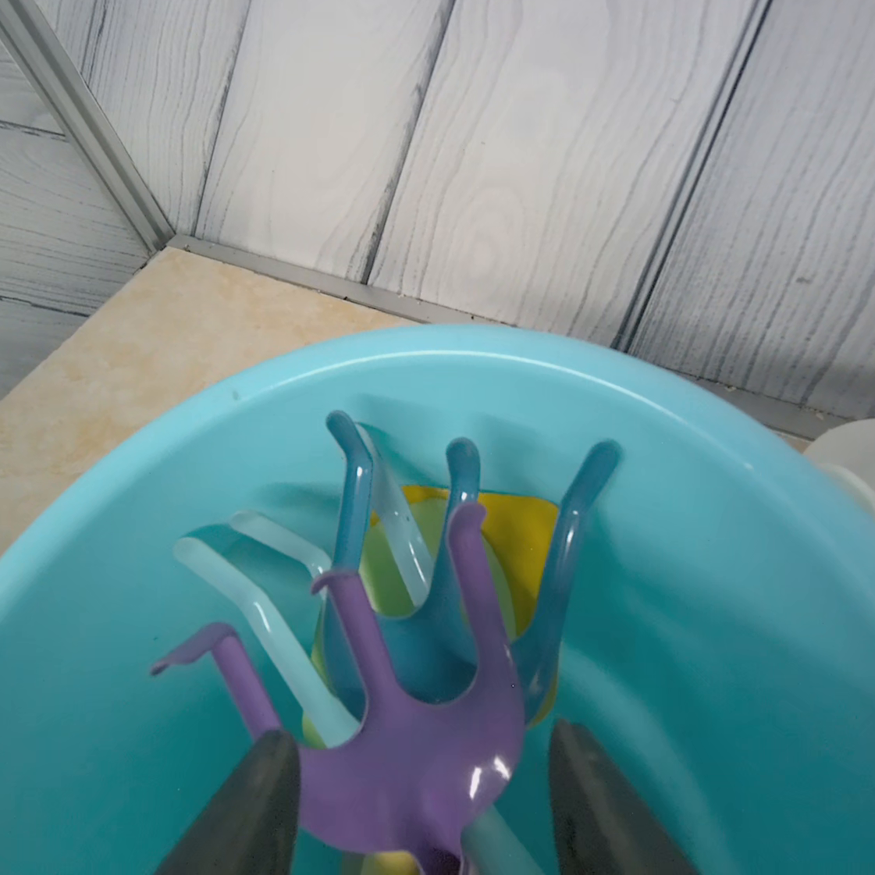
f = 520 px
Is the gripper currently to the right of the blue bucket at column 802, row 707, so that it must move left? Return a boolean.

false

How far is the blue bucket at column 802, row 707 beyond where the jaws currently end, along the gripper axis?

14 mm

